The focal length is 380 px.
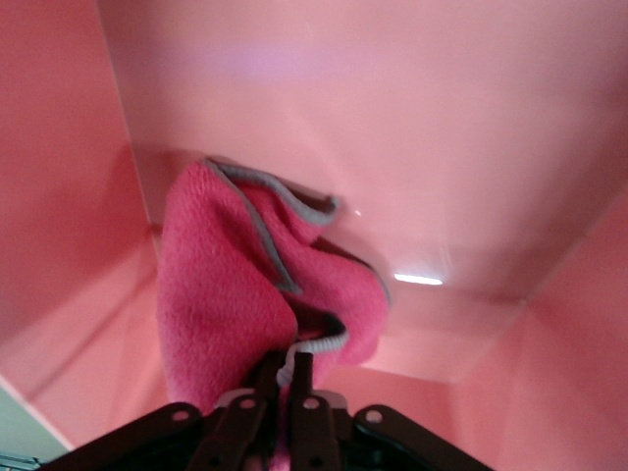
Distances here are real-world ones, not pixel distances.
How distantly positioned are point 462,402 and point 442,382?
21mm

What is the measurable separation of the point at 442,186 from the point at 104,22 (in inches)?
5.91

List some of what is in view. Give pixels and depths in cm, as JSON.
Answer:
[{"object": "cloth", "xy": [221, 293], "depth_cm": 15.5}]

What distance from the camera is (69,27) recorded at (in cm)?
12.9

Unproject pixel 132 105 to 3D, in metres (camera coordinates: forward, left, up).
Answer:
(0.163, 0.079, 0.057)

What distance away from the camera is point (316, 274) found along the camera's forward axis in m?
0.180

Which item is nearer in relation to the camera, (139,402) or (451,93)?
(451,93)

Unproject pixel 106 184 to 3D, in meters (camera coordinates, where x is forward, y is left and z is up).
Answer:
(0.169, 0.094, 0.023)

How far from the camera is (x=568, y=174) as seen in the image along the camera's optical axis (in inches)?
6.17

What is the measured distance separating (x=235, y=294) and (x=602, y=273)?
0.524 ft

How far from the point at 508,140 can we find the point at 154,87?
0.478 ft

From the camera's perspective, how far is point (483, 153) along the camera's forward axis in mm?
156

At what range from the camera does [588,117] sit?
0.140 m

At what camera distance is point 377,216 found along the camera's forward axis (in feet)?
0.611

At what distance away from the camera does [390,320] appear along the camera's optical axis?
244 millimetres

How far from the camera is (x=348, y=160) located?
0.548ft

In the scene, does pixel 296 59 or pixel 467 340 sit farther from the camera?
pixel 467 340
